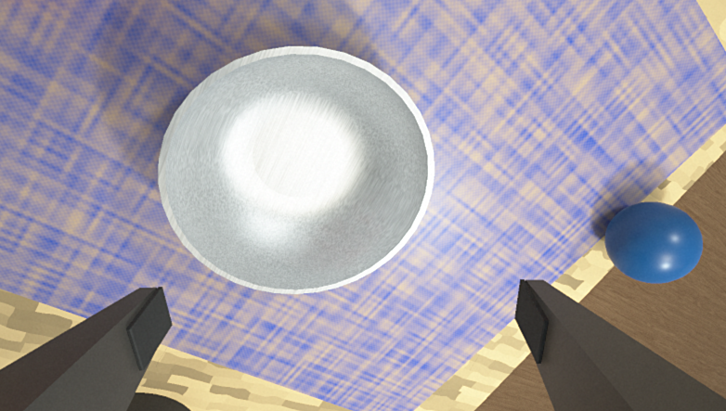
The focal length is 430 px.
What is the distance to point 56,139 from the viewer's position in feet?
0.71

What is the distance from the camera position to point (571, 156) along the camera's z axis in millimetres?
284

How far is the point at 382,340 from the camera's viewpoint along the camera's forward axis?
33.3 cm

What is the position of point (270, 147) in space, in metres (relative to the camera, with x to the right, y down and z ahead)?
(-0.051, -0.032, 0.236)

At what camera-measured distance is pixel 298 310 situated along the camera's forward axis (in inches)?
11.86

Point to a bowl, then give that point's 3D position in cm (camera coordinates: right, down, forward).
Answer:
(295, 170), at (-3.8, -2.0, 24.5)

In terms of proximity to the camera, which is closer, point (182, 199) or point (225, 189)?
point (182, 199)

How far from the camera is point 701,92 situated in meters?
0.28

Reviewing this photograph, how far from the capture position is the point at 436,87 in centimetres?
24.2

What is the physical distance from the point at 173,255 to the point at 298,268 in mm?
79

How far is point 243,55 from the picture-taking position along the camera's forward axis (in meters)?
0.21

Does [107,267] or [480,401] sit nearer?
[107,267]

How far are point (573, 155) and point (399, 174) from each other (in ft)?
0.42

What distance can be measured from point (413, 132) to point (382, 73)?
0.04 metres

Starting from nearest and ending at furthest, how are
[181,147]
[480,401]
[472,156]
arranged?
1. [181,147]
2. [472,156]
3. [480,401]

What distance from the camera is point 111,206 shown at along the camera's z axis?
0.24m

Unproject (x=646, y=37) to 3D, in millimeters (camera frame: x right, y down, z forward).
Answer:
(168, -100, 253)

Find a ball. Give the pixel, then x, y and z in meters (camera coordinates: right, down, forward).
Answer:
[654, 242], at (0.187, 0.024, 0.274)

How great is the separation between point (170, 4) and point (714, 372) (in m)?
2.42
